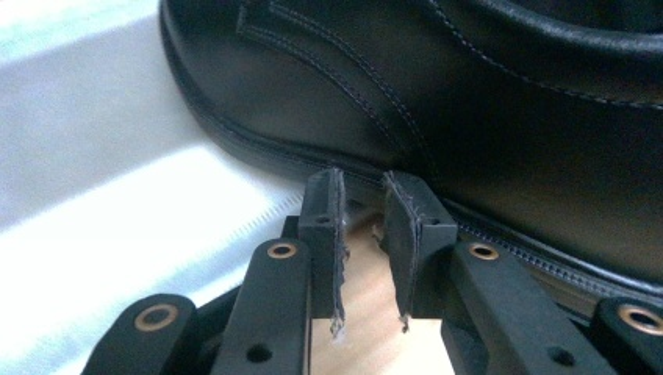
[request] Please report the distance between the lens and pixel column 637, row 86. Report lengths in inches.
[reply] 2.6 in
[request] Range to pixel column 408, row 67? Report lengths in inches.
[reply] 3.4 in
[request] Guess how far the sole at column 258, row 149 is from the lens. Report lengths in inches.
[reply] 5.8 in
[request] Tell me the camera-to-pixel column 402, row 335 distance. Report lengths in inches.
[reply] 5.0 in
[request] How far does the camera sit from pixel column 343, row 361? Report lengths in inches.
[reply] 4.8 in
